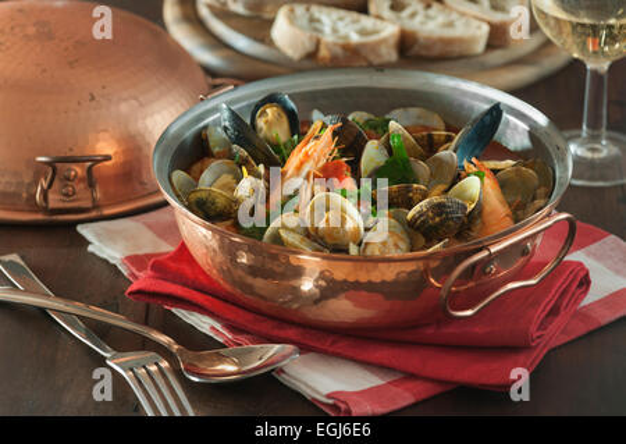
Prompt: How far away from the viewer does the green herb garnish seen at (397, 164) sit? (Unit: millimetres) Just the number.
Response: 825

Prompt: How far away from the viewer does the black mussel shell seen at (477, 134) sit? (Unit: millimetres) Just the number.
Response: 869

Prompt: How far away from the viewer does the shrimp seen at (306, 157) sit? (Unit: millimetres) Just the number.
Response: 836

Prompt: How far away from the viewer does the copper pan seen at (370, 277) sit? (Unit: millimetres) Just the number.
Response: 751

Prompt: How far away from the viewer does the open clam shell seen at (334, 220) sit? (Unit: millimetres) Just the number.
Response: 777

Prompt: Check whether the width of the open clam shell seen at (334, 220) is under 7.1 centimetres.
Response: Yep.

